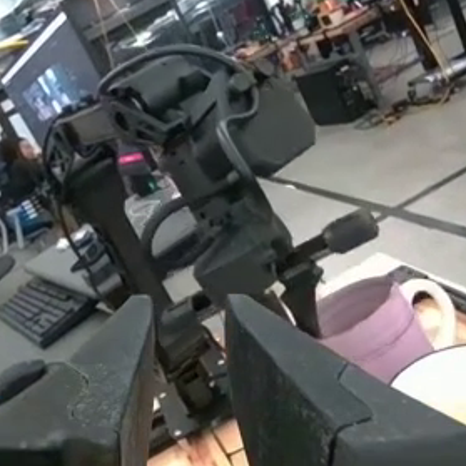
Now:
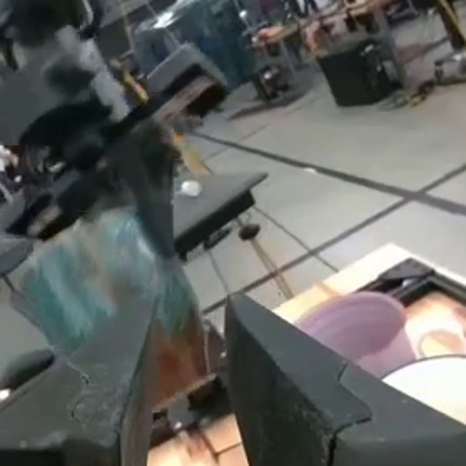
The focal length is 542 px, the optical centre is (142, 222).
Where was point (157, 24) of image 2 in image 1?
[136, 42]
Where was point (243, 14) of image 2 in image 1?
[220, 34]
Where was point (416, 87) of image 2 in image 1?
[390, 107]
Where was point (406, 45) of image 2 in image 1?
[380, 66]
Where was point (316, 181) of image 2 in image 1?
[296, 197]
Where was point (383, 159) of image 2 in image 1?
[360, 176]
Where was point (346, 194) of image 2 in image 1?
[326, 210]
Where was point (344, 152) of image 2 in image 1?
[322, 169]
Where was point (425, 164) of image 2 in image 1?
[401, 181]
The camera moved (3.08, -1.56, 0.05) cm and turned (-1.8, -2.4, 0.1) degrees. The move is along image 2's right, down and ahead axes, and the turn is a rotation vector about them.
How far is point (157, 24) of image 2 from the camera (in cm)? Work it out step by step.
Match in image 1: (136, 42)
Lens distortion: small
With the camera's turn undone = (136, 42) rotated by (1.8, 2.4, -0.1) degrees = (158, 23)
Disparity in x = 158 - 157 = 1 px, too small to triangulate
Depth: about 541.0 cm
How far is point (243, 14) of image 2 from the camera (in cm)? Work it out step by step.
Match in image 1: (220, 34)
Lens distortion: small
With the camera's turn undone = (220, 34) rotated by (1.8, 2.4, -0.1) degrees = (244, 13)
Disparity in x = 244 - 243 = 1 px, too small to triangulate
Depth: about 544.5 cm
